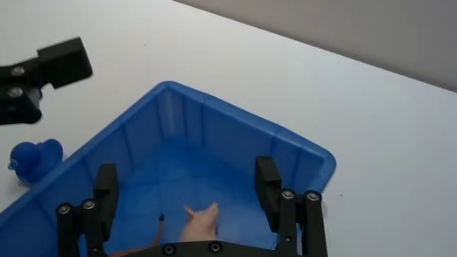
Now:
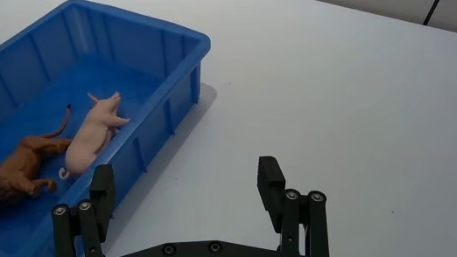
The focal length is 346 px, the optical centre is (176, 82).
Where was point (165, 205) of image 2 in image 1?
out of view
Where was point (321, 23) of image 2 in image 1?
[447, 120]
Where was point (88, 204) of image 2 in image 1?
on the gripper
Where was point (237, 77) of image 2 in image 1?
[350, 188]
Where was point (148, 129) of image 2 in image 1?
out of view
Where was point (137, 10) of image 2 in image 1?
[225, 81]
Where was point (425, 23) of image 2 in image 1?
out of view
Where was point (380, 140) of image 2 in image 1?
out of view
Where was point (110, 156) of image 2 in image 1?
out of view
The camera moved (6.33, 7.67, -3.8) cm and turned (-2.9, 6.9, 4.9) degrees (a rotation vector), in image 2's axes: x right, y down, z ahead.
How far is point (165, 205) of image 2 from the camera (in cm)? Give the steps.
In image 1: out of view, so can't triangulate
Depth by eye ~ 27.8 cm
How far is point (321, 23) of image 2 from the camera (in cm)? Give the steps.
In image 1: (447, 120)
Lens distortion: small
Without the rotation = (447, 120) rotated by (2.9, -6.9, -4.9) degrees = (386, 80)
Disparity in x = 386 - 321 = 65 px
Pixels from centre = 386 - 176 = 210 px
Depth = (focal length * move right - pixels from centre * move ahead) / disparity = (346 * 6.33 - 210 * (-3.8)) / 65 = (2190.18 - (-798)) / 65 = 2988.18 / 65 = 46.0 cm
